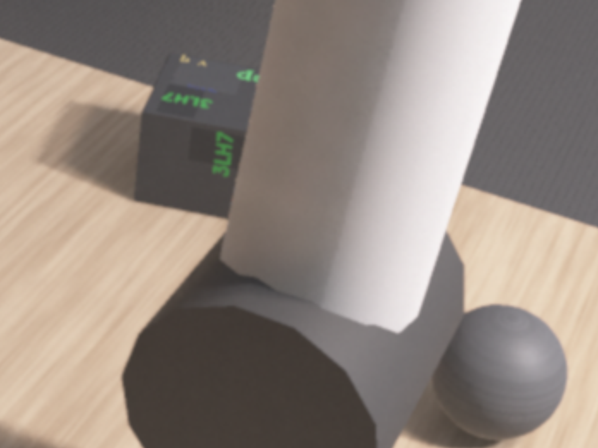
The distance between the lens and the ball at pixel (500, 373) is 0.690 meters.
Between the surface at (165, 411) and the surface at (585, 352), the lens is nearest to the surface at (165, 411).
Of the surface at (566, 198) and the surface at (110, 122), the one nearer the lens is the surface at (110, 122).
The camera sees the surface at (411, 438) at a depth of 0.724 meters.
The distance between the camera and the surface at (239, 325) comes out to 0.475 meters.
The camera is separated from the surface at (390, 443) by 0.493 meters.
